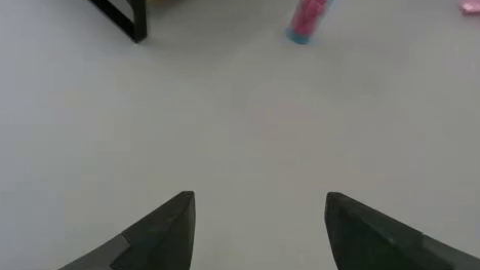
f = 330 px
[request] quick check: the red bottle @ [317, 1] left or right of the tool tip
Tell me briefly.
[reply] Right, I think.
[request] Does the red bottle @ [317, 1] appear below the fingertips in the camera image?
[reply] No.
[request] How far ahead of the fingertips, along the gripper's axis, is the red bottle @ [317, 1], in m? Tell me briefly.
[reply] 0.163 m along the approach axis.
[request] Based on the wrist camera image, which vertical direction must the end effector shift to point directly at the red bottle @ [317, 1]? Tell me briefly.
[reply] Direction: up.
